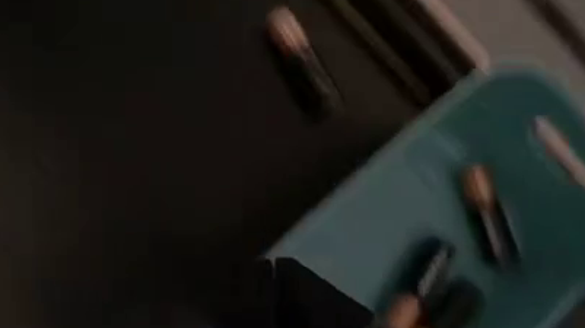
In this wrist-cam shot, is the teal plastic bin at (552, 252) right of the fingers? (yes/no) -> yes
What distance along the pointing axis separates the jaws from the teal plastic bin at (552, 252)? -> roughly 10 cm
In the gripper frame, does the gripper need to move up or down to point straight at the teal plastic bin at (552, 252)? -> down
